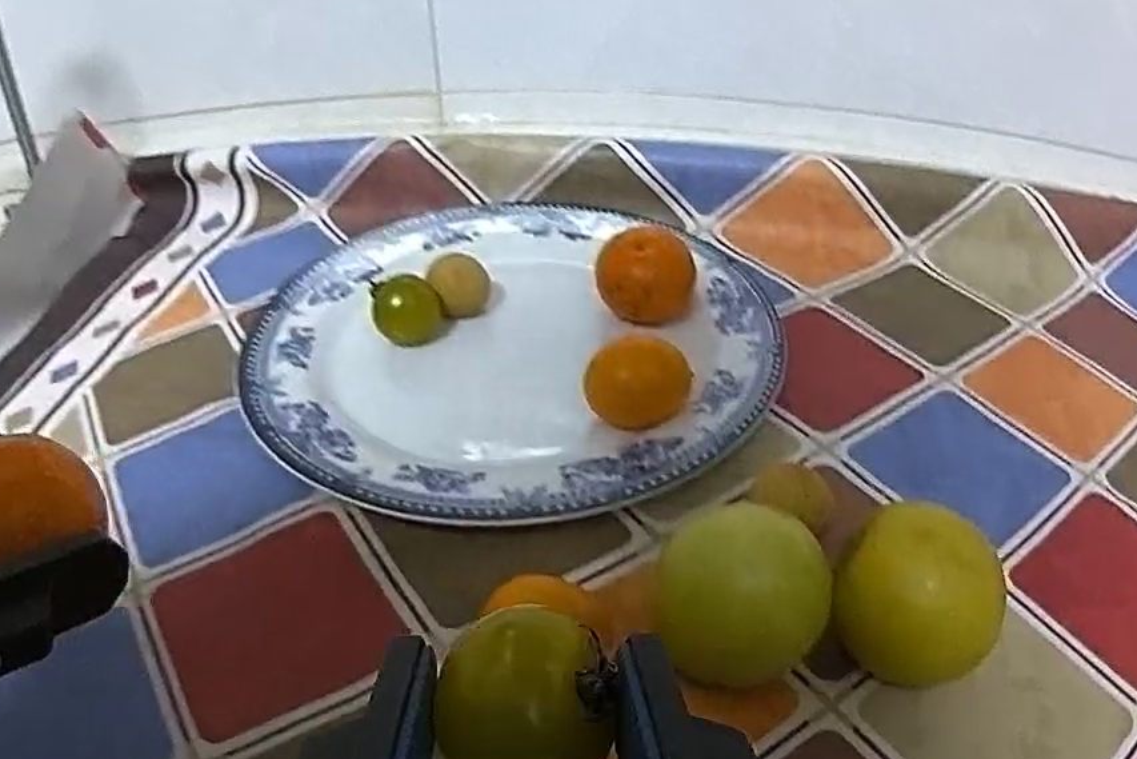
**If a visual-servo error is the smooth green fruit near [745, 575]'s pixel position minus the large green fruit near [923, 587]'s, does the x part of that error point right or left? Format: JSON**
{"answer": "left"}

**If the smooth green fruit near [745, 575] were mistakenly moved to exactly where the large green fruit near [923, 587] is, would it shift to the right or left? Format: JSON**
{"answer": "right"}

